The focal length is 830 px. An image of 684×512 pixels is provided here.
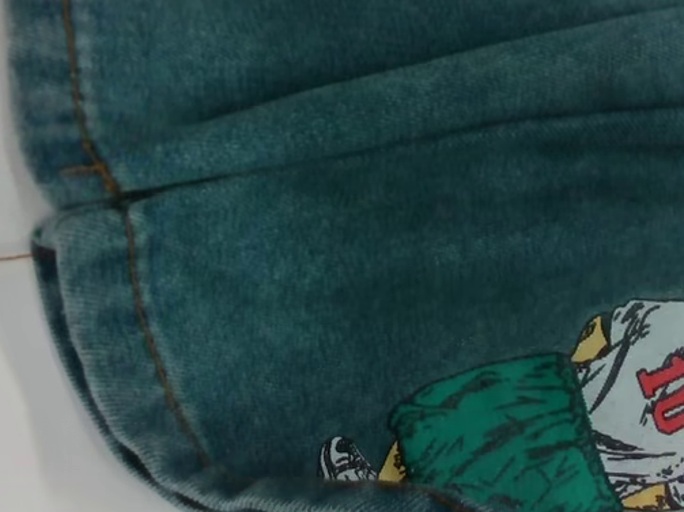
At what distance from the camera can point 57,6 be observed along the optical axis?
0.195 metres

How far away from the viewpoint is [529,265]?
0.229m

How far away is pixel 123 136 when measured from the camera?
0.192 m

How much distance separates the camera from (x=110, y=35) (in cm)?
19.9

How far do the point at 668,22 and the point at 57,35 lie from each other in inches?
6.56

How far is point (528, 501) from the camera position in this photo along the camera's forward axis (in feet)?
0.726

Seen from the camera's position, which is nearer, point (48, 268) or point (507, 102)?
point (48, 268)

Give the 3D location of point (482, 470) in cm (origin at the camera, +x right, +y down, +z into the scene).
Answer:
(3.7, 5.6, 21.8)

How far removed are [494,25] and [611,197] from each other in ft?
0.200

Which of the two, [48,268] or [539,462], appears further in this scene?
[539,462]

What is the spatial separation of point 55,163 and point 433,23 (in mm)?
113

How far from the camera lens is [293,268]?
202 millimetres

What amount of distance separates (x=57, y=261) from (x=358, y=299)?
7.4 cm

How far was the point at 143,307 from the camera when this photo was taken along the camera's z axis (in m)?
0.185

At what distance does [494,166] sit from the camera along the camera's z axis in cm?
22.3

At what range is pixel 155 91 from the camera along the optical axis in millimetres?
201

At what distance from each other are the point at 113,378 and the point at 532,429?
113 mm

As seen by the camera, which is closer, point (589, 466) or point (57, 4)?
point (57, 4)

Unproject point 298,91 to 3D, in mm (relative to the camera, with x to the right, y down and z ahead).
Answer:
(-11, -43, 218)

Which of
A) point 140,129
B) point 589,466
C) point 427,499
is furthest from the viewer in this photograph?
point 589,466

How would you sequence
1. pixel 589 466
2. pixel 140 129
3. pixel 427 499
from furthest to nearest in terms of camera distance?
1. pixel 589 466
2. pixel 140 129
3. pixel 427 499

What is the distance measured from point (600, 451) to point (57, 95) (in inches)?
6.71

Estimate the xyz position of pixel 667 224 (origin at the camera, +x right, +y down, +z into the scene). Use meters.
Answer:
(0.096, -0.009, 0.247)
